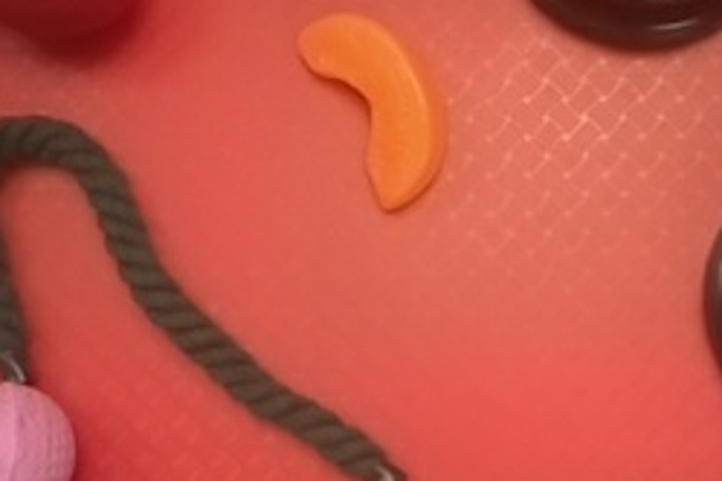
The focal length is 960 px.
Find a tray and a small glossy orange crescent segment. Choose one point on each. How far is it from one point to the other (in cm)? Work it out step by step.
Tray: at (505, 328), depth ≈ 28.8 cm
Small glossy orange crescent segment: at (346, 50), depth ≈ 27.8 cm
Gap in the image plane ≈ 9.4 cm
Depth gap = 28.8 − 27.8 = 1.0 cm
Distance = √(gap in the image plane² + depth gap²) = √(9.4² + 1.0²) = 9.5 cm
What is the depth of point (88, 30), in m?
0.278
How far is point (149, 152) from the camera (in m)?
0.289
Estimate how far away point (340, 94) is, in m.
0.290
